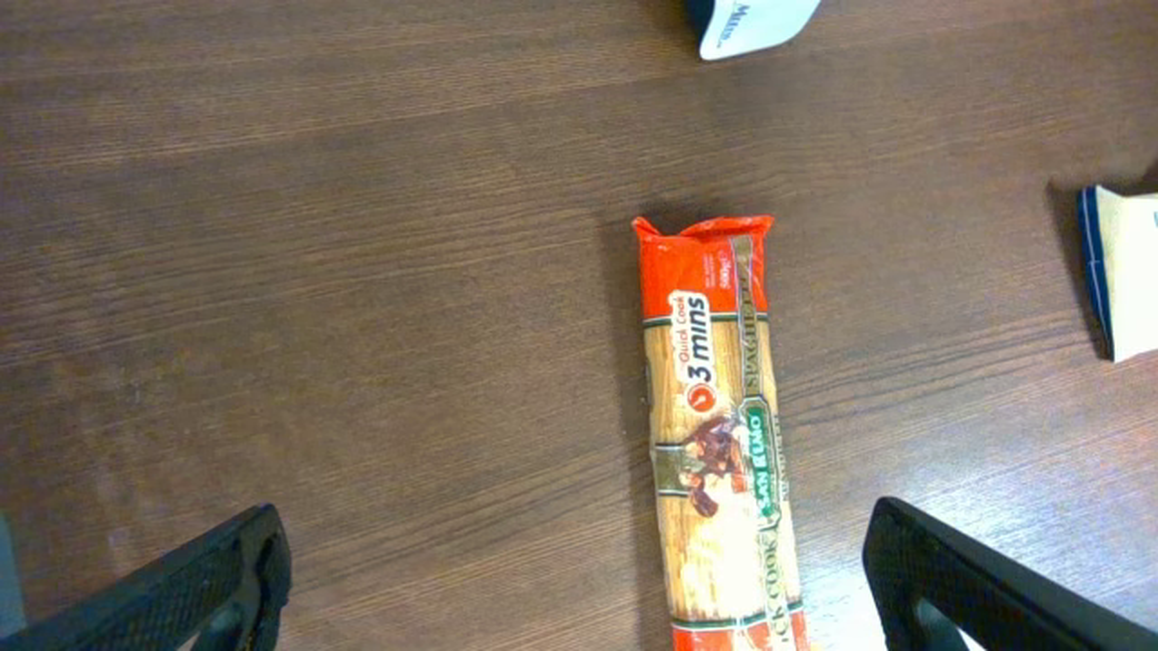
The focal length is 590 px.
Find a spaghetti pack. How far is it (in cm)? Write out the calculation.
Pixel: (719, 434)
Edges: (650, 440), (778, 429)
Span in pixels = √((778 - 650)² + (440 - 429)²) = 128 px
Physical span ≈ 7.9 cm
Depth = focal length · physical span / span in pixels = 590 · 7.9 / 128 = 36.4 cm
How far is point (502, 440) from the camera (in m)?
0.365
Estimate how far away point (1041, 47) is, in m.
0.499
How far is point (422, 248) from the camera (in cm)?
37.4
